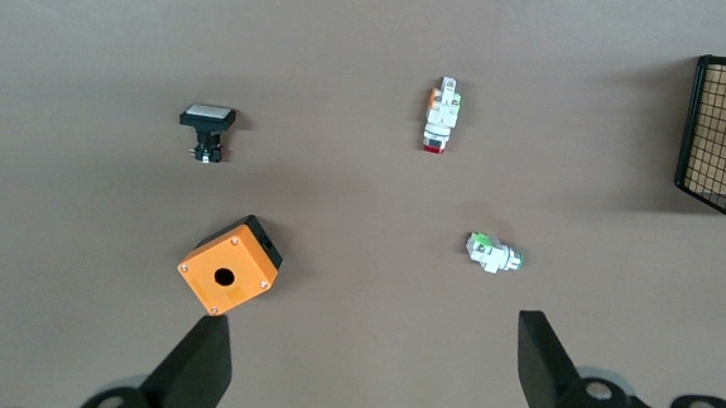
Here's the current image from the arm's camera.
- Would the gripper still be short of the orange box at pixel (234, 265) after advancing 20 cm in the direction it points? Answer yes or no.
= Yes.
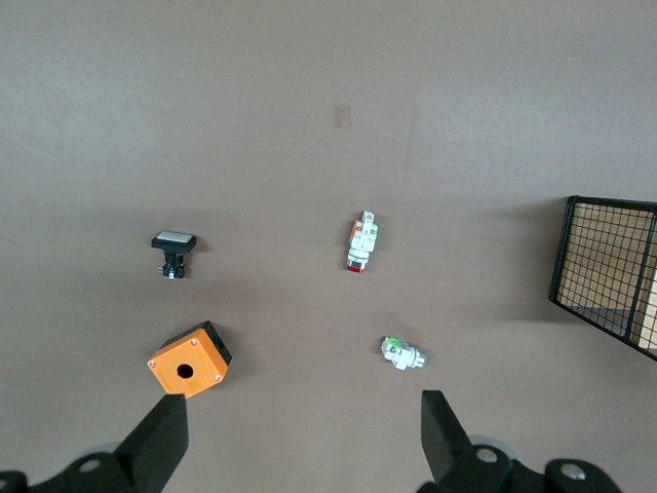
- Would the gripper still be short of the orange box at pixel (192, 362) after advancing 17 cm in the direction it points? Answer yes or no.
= Yes.
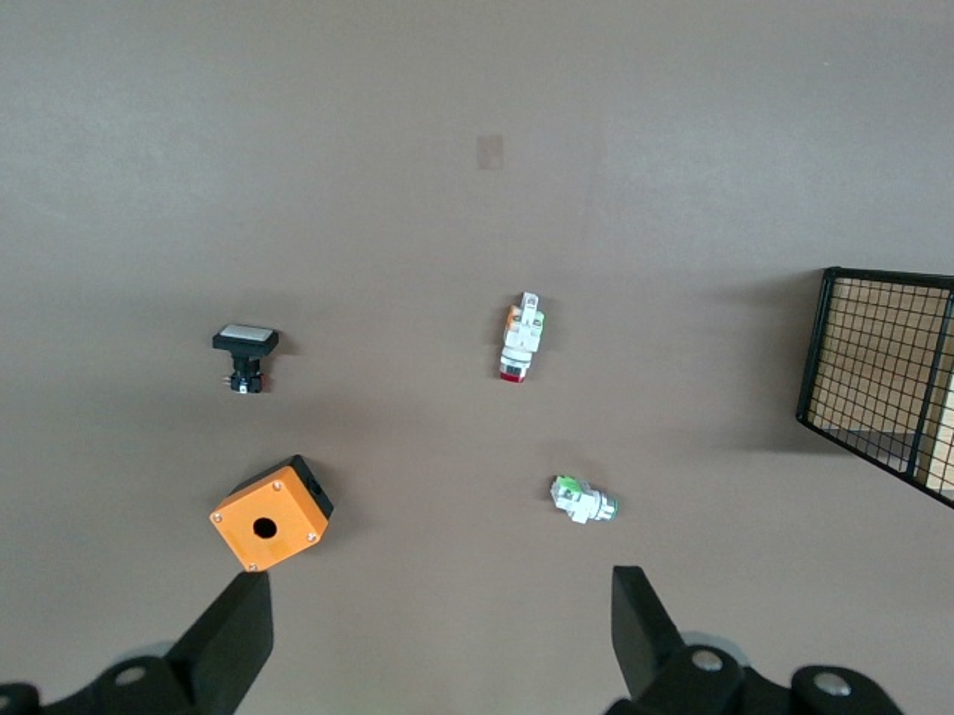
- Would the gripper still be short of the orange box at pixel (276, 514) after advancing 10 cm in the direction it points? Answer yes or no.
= Yes.
